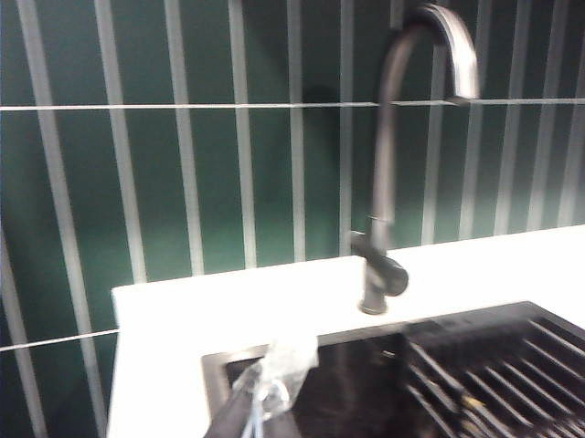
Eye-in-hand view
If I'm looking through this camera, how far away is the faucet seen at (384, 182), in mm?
555 mm
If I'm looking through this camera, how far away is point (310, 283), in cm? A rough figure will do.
64 cm
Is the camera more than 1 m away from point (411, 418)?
No
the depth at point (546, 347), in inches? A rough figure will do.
22 in
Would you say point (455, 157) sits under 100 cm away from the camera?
Yes
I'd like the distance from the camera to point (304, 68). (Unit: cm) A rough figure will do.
57 cm
